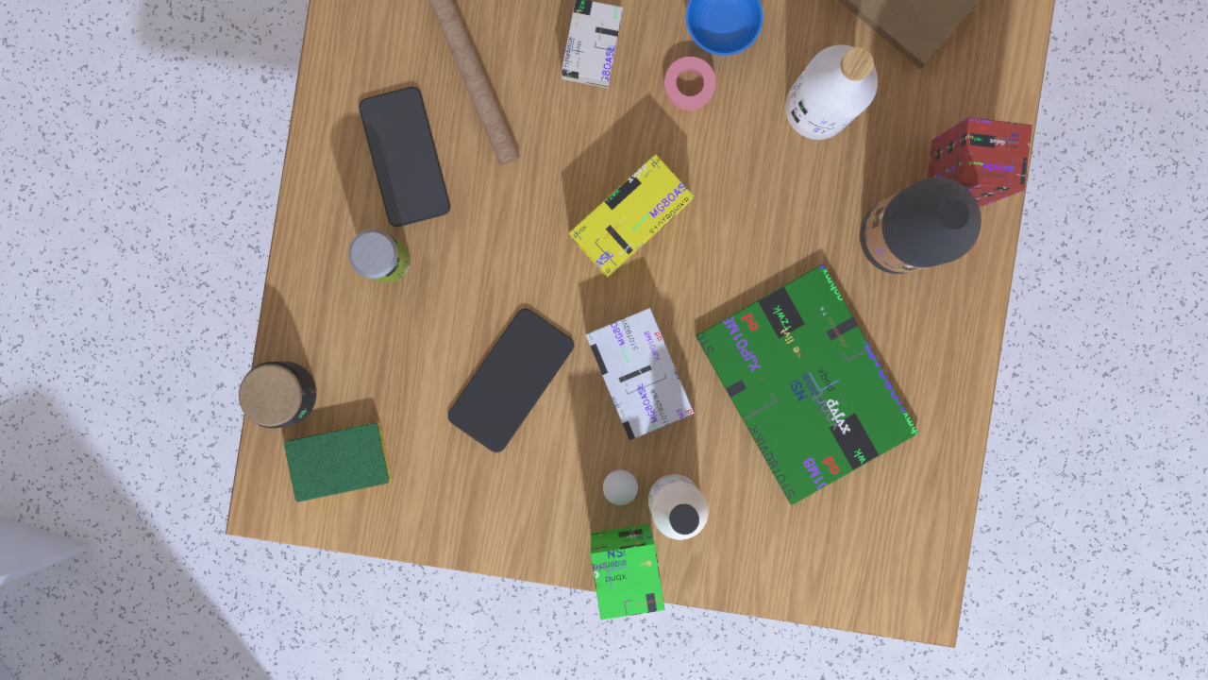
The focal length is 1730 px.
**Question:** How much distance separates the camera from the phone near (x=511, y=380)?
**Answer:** 6.5 ft

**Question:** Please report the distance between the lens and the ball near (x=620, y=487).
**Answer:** 6.4 ft

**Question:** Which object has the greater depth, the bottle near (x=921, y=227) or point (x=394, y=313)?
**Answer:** point (x=394, y=313)

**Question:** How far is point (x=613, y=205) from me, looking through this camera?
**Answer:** 6.3 ft

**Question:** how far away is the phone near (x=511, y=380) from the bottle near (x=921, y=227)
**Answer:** 1.7 ft

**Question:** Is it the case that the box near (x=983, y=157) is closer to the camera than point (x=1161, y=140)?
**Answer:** yes

